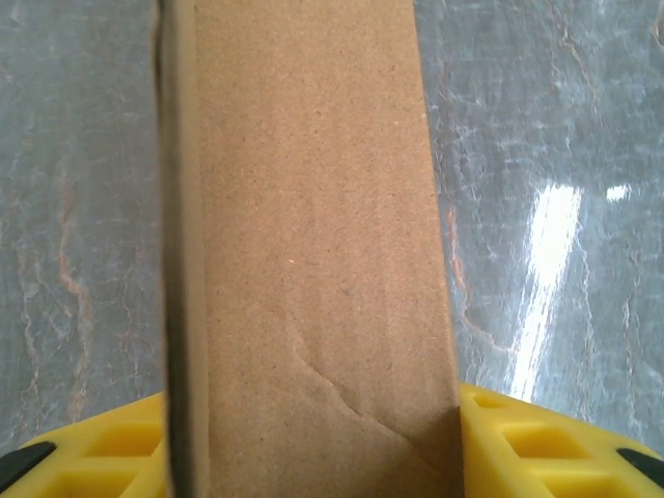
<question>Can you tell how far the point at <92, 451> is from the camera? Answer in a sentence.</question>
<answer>The point at <92, 451> lies at roughly 6.5 cm from the camera.</answer>
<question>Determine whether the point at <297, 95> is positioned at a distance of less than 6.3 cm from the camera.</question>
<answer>No</answer>
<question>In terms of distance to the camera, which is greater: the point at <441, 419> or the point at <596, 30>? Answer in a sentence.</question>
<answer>Of the point at <441, 419> and the point at <596, 30>, the one with the larger depth is the point at <596, 30>.</answer>
